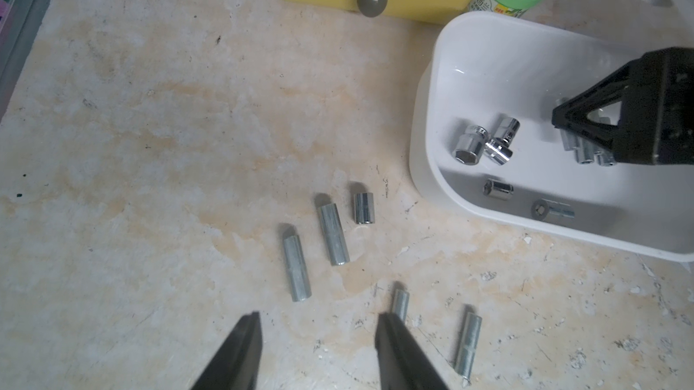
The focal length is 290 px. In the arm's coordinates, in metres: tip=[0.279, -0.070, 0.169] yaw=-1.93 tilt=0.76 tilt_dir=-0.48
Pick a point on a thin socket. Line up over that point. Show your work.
Thin socket: at (330, 221)
Where the gripper would land: (306, 284)
Offset right in the image ≈ 0.020 m
Offset up in the image ≈ 0.047 m
Image right, in the arm's axes = (cos(yaw), sin(yaw)) = (cos(-1.93), sin(-1.93)) = (-0.352, -0.936)
Image up, in the arm's axes = (-sin(yaw), cos(yaw)) = (0.936, -0.352)
Move = offset right × image right + offset up × image up = 0.020 × (-0.352, -0.936) + 0.047 × (0.936, -0.352) = (0.037, -0.035) m
Target = tip + move = (0.279, -0.070) + (0.037, -0.035) = (0.316, -0.105) m
Length of the move = √(0.037² + (-0.035)²) = 0.051 m
Lined up before the move (within 0.02 m)? 0.051 ≥ 0.02, so no
